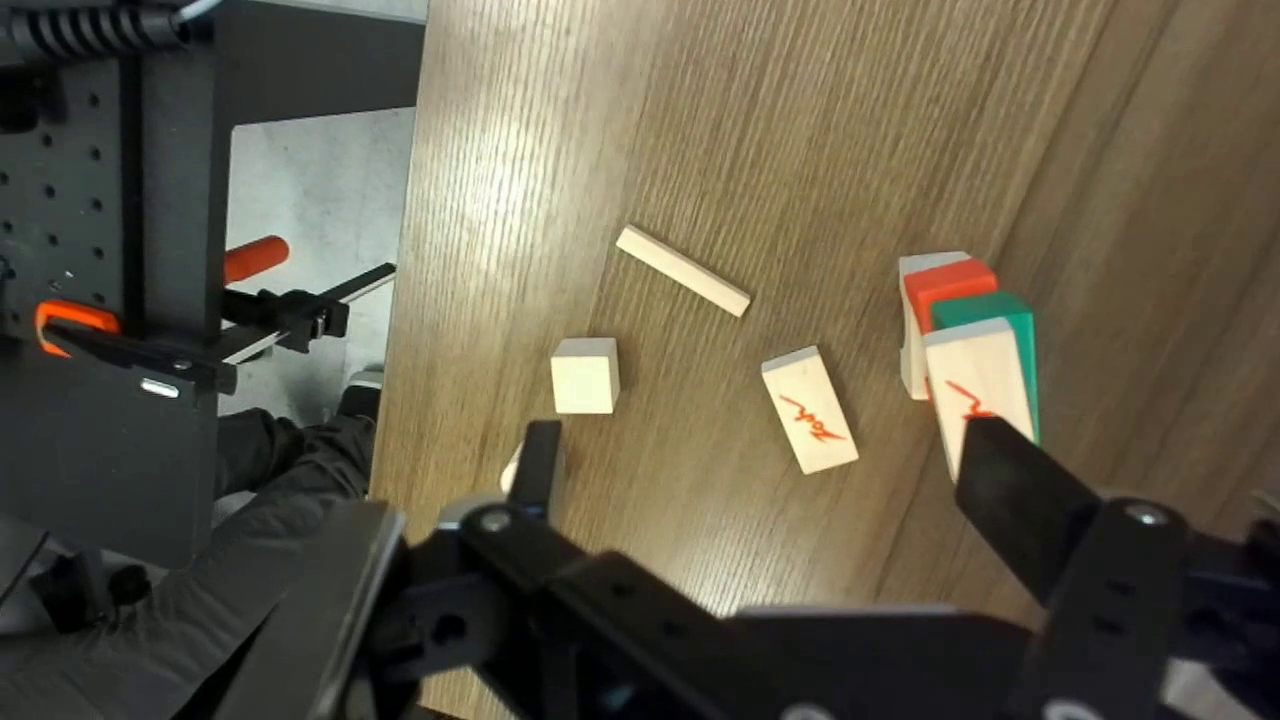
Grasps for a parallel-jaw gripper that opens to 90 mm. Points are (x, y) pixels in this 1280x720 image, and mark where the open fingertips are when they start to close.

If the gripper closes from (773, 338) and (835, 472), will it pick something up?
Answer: Yes

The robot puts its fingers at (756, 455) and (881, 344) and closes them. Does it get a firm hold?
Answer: No

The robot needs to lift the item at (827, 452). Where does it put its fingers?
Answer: [[762, 338], [857, 467]]

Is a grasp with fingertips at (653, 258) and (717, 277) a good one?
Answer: No

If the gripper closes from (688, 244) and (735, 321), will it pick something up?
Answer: No

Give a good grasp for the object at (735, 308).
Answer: [[668, 295], [702, 239]]

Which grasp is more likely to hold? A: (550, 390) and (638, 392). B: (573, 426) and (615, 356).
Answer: A

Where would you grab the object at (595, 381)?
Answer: [[545, 367], [641, 366]]

